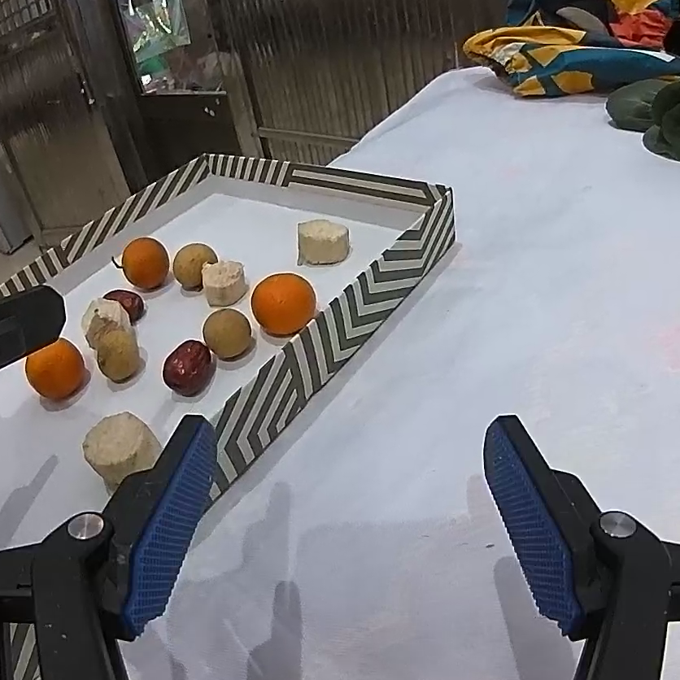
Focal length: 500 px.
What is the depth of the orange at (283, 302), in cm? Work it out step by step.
Real span ≈ 3.2 cm
Edge pixels: (257, 321), (310, 284)
Apparent span = √((310 − 257)² + (321 − 284)²) = 65 px
Depth = focal length × real span / apparent span = 500 × 3.2 / 65 = 24.6 cm
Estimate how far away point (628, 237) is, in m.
0.274
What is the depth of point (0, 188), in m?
2.186
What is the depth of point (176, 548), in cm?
8.2
